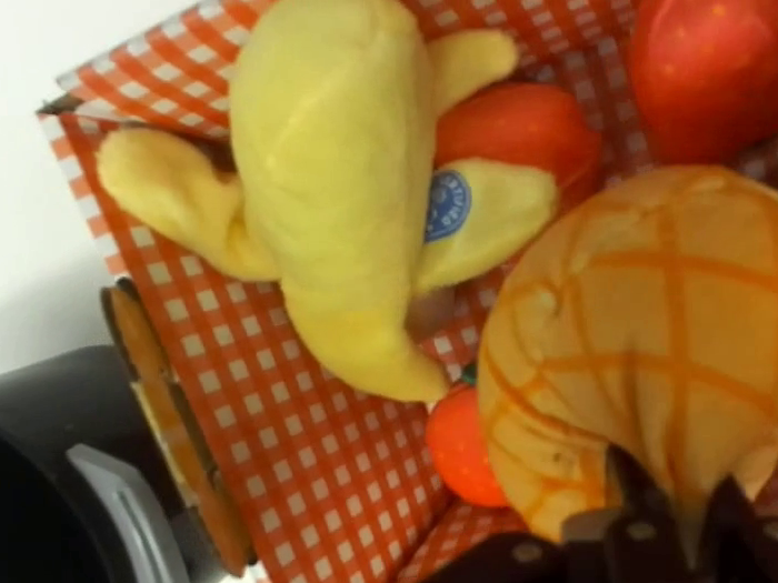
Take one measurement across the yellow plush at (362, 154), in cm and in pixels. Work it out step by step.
Real size ≈ 8.7 cm
Opposite edges: (264, 280), (459, 32)
Size in pixels = √((459 - 264)² + (280 - 32)²) = 315 px
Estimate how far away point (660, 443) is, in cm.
14.6
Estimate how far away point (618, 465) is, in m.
0.156
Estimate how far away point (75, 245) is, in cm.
32.1
